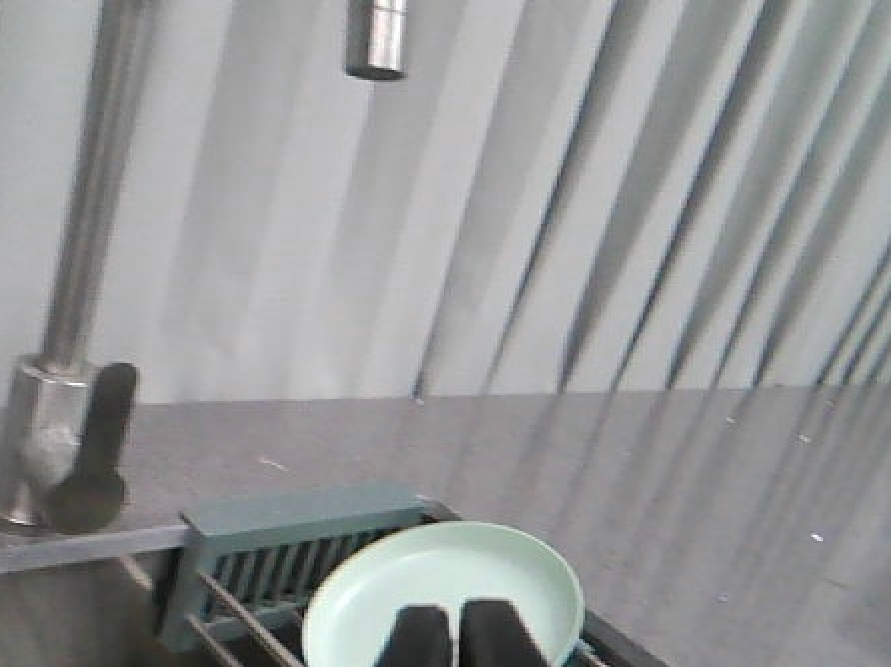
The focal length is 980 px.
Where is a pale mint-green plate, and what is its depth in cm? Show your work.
Position in the image: (442, 564)
Edges: (305, 616), (579, 586)
Apparent span = √((579 − 305)² + (616 − 586)²) = 276 px
True span ≈ 18.2 cm
Distance from the camera = focal length × true span / apparent span = 980 × 18.2 / 276 = 64.6 cm
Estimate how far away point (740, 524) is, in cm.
91.0
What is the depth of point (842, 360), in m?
1.675
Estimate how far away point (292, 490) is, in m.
0.689
